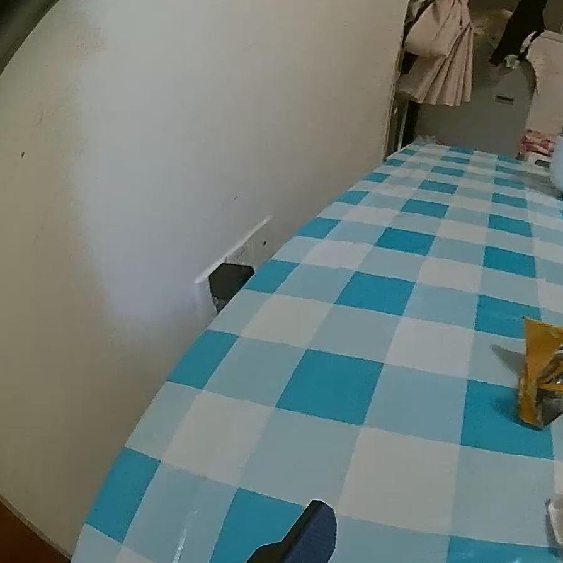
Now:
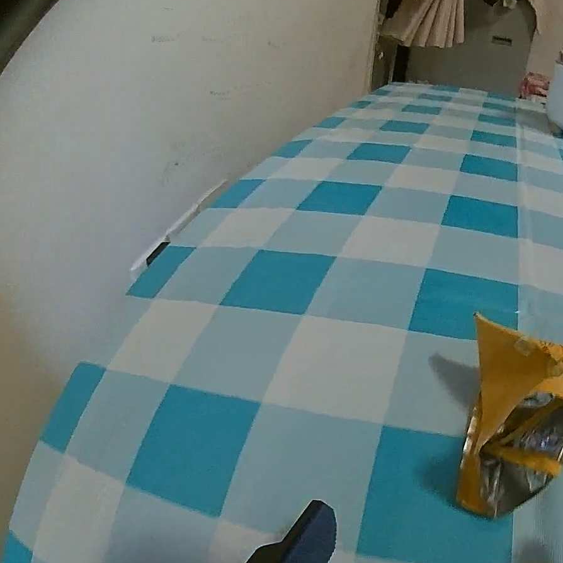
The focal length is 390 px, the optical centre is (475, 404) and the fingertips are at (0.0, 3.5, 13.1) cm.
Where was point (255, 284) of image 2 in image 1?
[360, 294]
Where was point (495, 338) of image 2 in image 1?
[536, 329]
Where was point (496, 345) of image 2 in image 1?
[537, 333]
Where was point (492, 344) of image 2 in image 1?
[534, 332]
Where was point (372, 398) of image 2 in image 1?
[458, 365]
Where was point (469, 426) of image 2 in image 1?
[520, 382]
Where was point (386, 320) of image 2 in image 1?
[459, 323]
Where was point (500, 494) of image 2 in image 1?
[542, 415]
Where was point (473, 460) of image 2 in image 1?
[528, 396]
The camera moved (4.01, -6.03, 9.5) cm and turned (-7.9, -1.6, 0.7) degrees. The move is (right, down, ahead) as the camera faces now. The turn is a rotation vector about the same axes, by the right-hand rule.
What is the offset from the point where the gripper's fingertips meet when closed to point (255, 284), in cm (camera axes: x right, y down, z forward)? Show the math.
Match in image 1: (360, 294)
Lens distortion: too large to triangulate
Estimated depth ≈ 19.3 cm
Right of the camera ≈ -12.8 cm
Down from the camera ≈ -7.0 cm
From the fingertips = (right, down, depth) − fingertips = (-12.8, -7.0, 19.3) − (0.0, 3.5, 13.1) = (-12.8, -10.5, 6.2) cm
Between the fingers? no
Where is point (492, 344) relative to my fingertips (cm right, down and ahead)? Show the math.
Match in image 1: (534, 332)
Lens distortion: small
Corrected for the turn = (534, 332) rotated by (7.9, 1.6, -0.7) degrees = (546, 273)
Disparity in y = 273 − 344 = -71 px
Pixels from centre = 273 − 404 = -131 px
Depth = (focal length × move down − pixels from centre × move ahead) ÷ disparity = (390 × (-6.03) − (-131) × 9.5) ÷ (-71) = (-2351.7 − (-1244.5)) ÷ (-71) = -1107.2 ÷ (-71) = 15.6 cm
Right of the camera = (x − centre x) × depth ÷ focal length = (492 − 475) × 15.6 ÷ 390 = 0.7 cm
Down from the camera = (y − centre y) × depth ÷ focal length = (344 − 404) × 15.6 ÷ 390 = -2.4 cm
From the fingertips = (right, down, depth) − fingertips = (0.7, -2.4, 15.6) − (0.0, 3.5, 13.1) = (0.7, -5.9, 2.5) cm
Between the fingers? no
